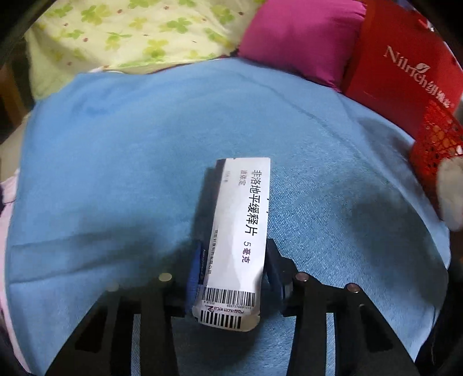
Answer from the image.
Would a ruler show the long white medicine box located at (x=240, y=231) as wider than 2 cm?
yes
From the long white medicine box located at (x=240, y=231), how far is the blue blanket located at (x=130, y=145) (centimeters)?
17.3 cm
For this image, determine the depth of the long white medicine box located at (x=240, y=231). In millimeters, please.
109 mm
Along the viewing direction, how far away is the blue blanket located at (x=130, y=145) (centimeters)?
18.6 cm
